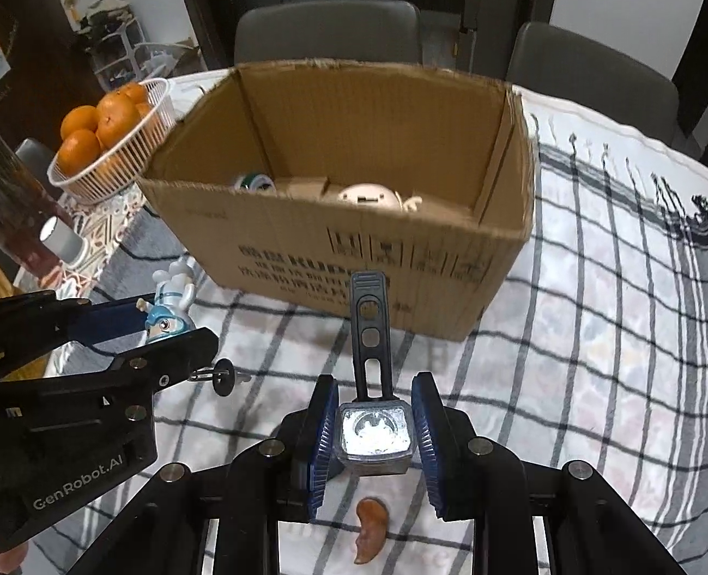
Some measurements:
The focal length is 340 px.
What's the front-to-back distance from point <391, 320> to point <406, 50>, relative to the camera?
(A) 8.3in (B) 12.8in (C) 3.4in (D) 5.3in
A
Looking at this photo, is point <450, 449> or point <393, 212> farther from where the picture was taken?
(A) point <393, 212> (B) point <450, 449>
A
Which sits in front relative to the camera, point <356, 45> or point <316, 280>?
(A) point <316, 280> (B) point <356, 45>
A
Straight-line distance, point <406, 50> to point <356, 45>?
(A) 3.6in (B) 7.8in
A
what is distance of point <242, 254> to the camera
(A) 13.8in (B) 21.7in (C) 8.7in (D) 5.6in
C
